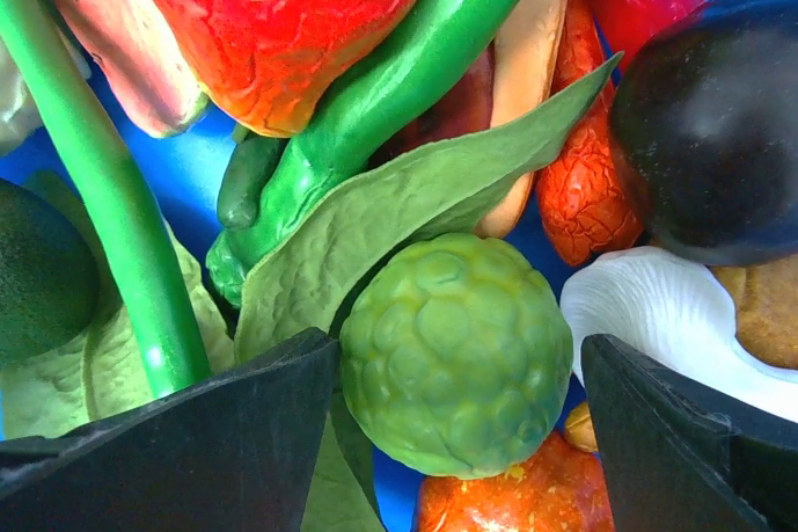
Q1. Check whether the width of the bumpy green fruit is under 20 cm. (yes/no)
A1. yes

